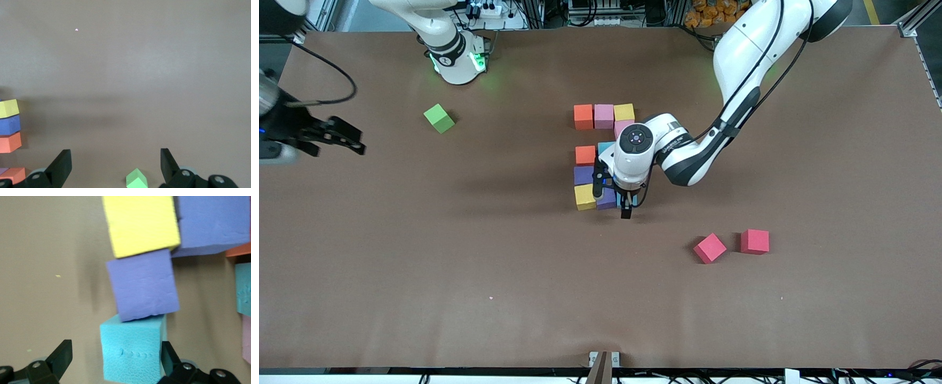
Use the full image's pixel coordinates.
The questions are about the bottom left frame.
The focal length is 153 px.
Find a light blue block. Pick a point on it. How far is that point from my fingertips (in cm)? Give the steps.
Where the fingertips would meet: at (117, 349), depth: about 16.4 cm
Light blue block: at (132, 347), depth: about 13.5 cm
Ahead = object depth - fingertip depth = 13.5 - 16.4 = -2.9 cm
Right of the fingertips: about 1.5 cm
Down from the fingertips: about -1.2 cm
Distance = sqrt(ahead^2 + right^2 + down^2) = sqrt((-2.9)^2 + 1.5^2 + (-1.2)^2) = 3.5 cm
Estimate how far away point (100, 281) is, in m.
0.203
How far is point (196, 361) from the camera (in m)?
0.205
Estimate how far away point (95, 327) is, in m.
0.211
